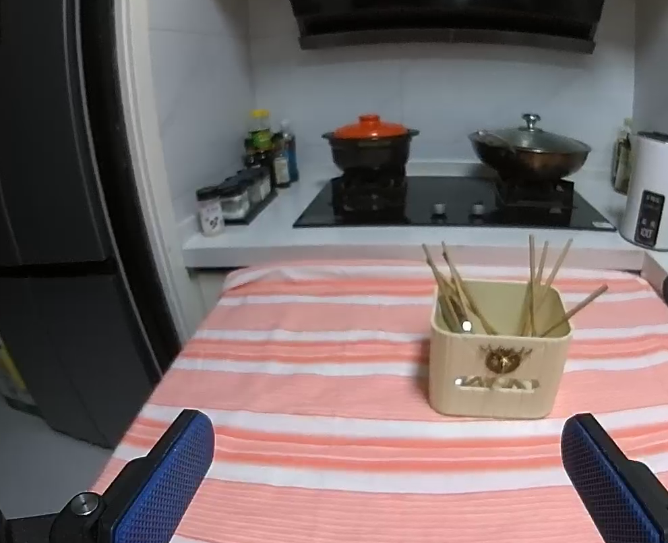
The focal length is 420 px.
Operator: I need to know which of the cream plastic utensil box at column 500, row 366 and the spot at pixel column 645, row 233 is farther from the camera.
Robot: The more distant is the spot at pixel column 645, row 233.
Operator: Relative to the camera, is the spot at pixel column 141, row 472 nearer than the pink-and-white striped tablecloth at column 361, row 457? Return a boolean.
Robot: true
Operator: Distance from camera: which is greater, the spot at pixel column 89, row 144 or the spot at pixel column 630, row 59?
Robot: The spot at pixel column 630, row 59 is further away.
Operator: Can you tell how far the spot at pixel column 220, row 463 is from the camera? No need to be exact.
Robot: 17 in from the camera.
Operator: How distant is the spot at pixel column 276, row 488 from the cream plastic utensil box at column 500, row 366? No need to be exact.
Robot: Estimated: 11 in.
